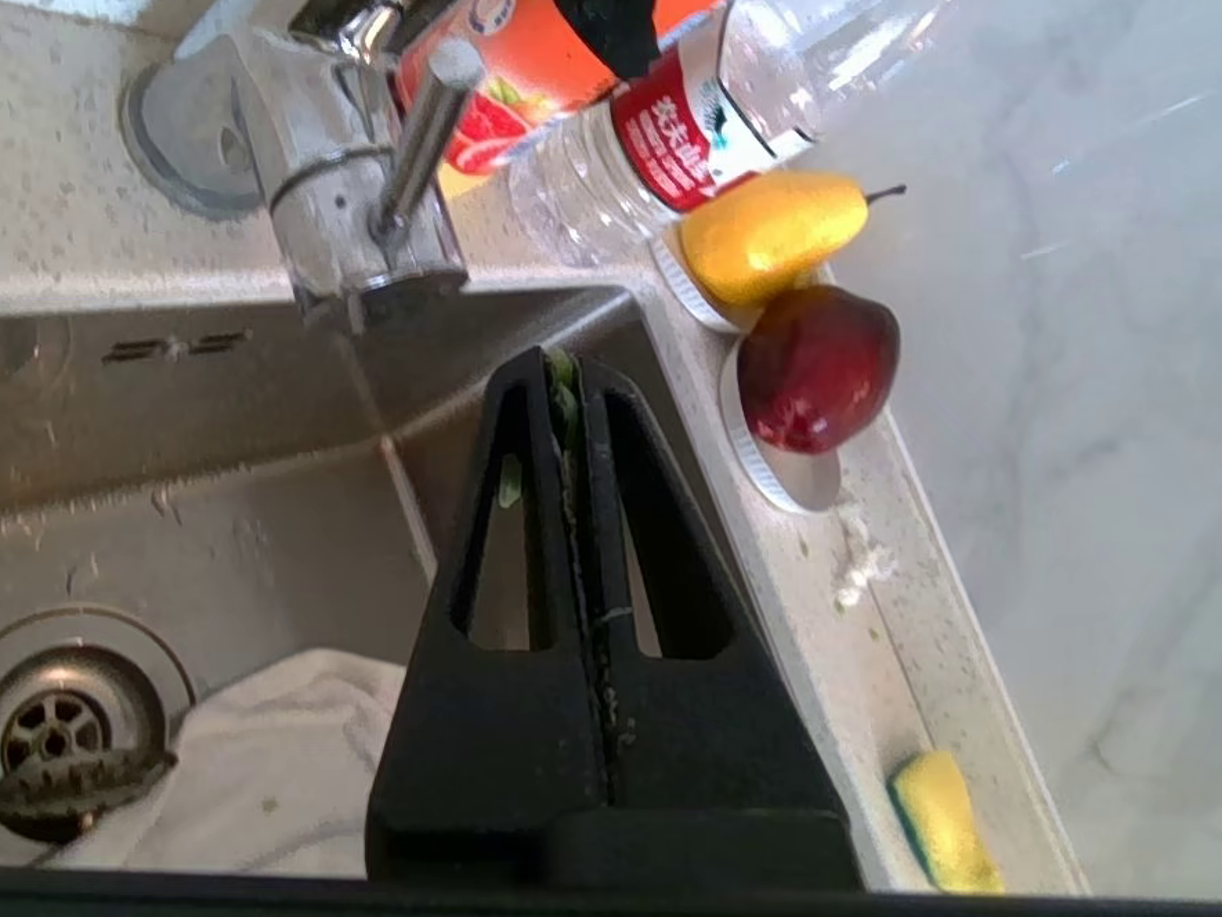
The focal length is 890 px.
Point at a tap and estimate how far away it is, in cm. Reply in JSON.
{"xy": [268, 130], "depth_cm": 23.4}
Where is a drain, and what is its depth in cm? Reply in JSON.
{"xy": [65, 704], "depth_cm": 43.7}
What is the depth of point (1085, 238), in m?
0.451
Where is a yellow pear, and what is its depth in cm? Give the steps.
Position in the image: (784, 220)
Endpoints: (696, 279), (845, 177)
Size in pixels = sqrt((845 - 696)^2 + (279 - 177)^2) = 181 px
True size ≈ 9.2 cm
Distance from the camera = focal length * true size / size in pixels = 890 * 9.2 / 181 = 45.2 cm
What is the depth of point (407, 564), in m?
0.603
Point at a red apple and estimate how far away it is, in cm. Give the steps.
Position in the image: (821, 345)
Endpoints: (788, 449), (841, 289)
Size in pixels = sqrt((841 - 788)^2 + (449 - 289)^2) = 169 px
True size ≈ 8.8 cm
Distance from the camera = focal length * true size / size in pixels = 890 * 8.8 / 169 = 46.3 cm
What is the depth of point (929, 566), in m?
0.515
